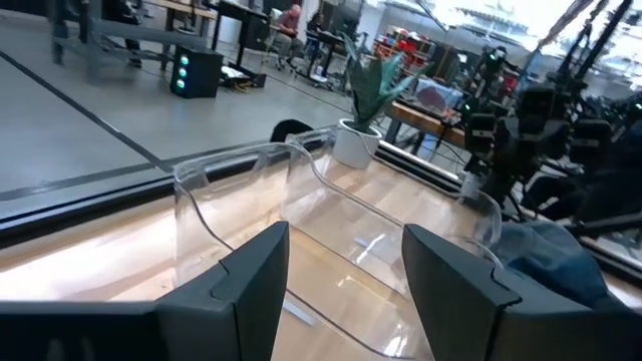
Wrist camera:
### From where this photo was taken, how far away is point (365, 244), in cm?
44.7

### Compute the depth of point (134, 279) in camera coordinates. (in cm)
28.2

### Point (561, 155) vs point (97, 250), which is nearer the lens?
point (97, 250)

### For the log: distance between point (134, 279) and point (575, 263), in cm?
51.9

